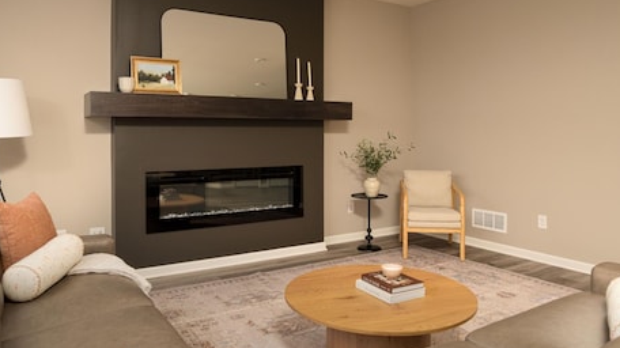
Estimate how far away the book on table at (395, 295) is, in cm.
223.6
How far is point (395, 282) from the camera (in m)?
2.266
